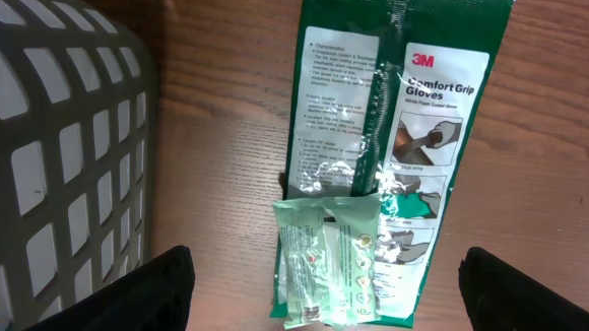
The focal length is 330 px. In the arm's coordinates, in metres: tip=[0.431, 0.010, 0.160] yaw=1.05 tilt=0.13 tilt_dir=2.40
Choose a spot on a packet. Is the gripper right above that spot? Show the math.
Packet: pixel (327, 243)
Where the gripper would land: (316, 125)
Error right in the picture ≈ 0.008 m
Error up in the picture ≈ -0.089 m
Picture right, in the arm's axes = (cos(yaw), sin(yaw)) = (cos(1.05), sin(1.05)) = (0.498, 0.867)
Picture up, in the arm's axes = (-sin(yaw), cos(yaw)) = (-0.867, 0.498)
Move = error right * picture right + error up * picture up = 0.008 * (0.498, 0.867) + (-0.089) * (-0.867, 0.498) = (0.081, -0.037) m
Target = tip + move = (0.431, 0.010) + (0.081, -0.037) = (0.512, -0.027) m
Distance to move = sqrt(0.081^2 + (-0.037)^2) = 0.089 m
Lined up (within 0.02 m)? 0.089 >= 0.02, so no
